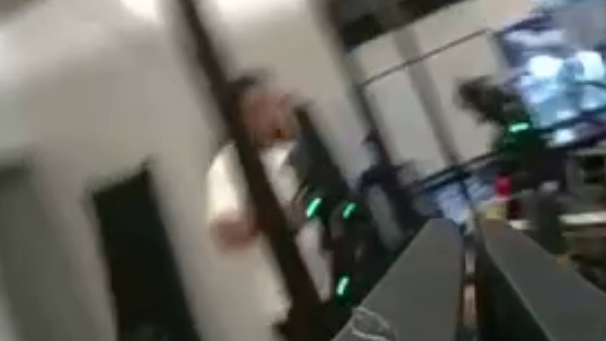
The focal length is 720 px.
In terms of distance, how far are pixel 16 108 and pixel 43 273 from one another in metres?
1.14

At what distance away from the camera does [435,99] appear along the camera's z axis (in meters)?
4.80

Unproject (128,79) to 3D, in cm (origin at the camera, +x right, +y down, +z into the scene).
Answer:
(-116.6, -63.3, 514.6)

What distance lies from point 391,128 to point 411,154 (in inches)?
8.96

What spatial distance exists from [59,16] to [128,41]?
57.1 centimetres

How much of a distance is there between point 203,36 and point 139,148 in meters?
4.38

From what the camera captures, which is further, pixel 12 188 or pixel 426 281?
pixel 12 188

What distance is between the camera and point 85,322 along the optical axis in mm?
5175

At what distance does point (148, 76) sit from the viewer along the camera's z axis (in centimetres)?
509.5

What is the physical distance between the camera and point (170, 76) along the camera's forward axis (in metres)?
5.04

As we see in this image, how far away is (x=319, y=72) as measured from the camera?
16.030 ft

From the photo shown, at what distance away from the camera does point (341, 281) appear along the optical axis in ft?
7.55

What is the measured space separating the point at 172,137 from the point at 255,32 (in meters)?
0.90

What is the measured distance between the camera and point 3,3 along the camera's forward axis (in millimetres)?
5199

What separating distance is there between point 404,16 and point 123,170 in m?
2.19

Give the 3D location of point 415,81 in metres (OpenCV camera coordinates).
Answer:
(0.770, -0.605, 4.825)

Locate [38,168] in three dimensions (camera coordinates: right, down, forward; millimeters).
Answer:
(-1814, -27, 5395)

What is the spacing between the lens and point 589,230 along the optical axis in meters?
0.67

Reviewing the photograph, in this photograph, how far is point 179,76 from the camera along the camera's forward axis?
501.7 cm

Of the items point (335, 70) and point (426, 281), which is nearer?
point (426, 281)
